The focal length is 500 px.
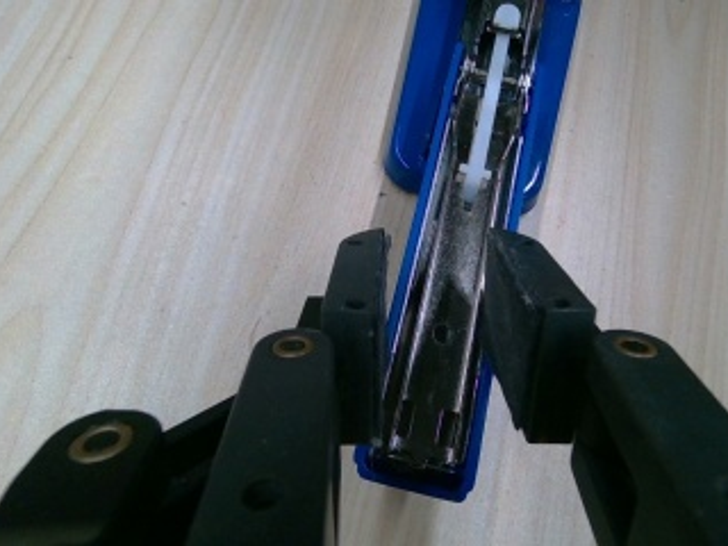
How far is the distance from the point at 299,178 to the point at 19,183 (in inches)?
3.21

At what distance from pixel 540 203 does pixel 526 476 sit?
0.082m

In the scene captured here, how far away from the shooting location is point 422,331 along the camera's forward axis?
0.097 meters

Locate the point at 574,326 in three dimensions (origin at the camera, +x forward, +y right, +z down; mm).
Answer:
(73, 32, 8)

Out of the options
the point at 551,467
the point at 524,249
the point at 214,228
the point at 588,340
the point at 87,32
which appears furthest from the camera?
the point at 87,32

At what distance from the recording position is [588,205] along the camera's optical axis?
15.5cm

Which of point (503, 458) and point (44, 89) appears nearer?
point (503, 458)

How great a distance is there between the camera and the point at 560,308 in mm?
73

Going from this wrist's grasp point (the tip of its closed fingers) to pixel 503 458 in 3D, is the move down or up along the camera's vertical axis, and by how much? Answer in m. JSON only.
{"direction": "down", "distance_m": 0.048}

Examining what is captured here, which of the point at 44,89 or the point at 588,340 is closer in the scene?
the point at 588,340

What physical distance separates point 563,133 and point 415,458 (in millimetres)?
126

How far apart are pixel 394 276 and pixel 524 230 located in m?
0.046

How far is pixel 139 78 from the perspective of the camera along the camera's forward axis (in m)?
0.166

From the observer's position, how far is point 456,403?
0.301ft

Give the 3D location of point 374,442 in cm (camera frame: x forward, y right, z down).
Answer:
(8.5, 0.2, 2.9)

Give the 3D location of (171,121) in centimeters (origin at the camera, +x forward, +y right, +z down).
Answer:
(16.1, -6.0, -4.8)

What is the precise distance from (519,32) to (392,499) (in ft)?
0.432

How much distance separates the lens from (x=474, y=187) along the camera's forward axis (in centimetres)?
10.6

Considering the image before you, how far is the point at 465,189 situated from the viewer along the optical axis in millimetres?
107

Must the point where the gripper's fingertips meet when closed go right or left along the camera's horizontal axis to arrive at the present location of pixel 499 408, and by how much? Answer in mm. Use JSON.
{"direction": "right", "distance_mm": 19}

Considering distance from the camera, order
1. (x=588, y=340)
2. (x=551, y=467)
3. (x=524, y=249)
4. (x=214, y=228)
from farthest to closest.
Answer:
(x=214, y=228) → (x=551, y=467) → (x=524, y=249) → (x=588, y=340)

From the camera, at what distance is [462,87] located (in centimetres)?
12.3

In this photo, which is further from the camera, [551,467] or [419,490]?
[551,467]

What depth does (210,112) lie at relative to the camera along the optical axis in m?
0.163

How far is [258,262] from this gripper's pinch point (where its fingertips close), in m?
0.061

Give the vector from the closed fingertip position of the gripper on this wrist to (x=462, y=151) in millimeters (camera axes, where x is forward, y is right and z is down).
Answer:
(2, 4, -30)

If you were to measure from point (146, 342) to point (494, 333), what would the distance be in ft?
0.315
